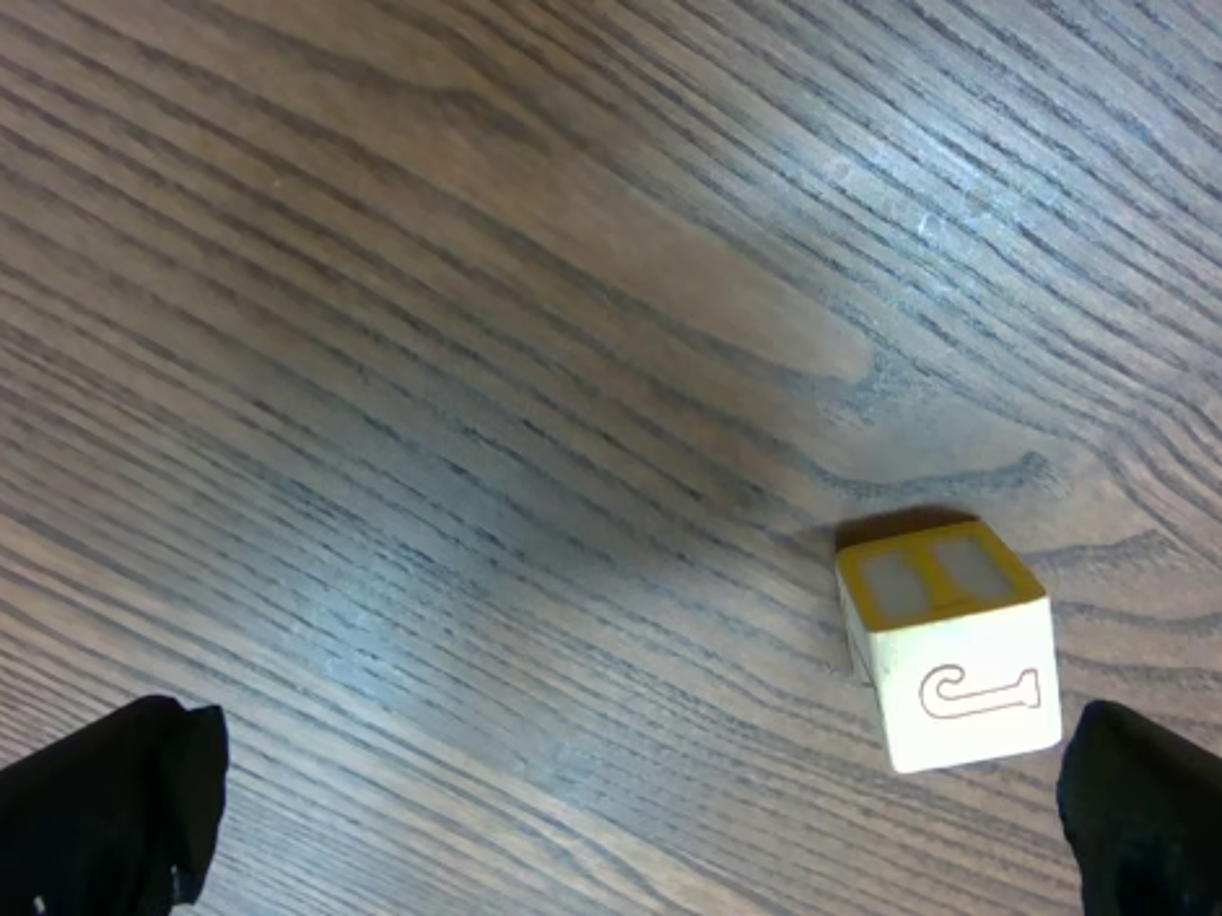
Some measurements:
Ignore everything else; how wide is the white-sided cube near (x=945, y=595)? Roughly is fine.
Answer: roughly 3 centimetres
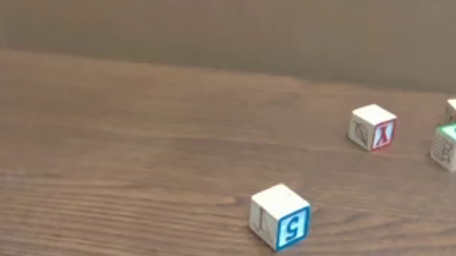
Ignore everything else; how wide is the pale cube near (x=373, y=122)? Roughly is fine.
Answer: roughly 4 centimetres
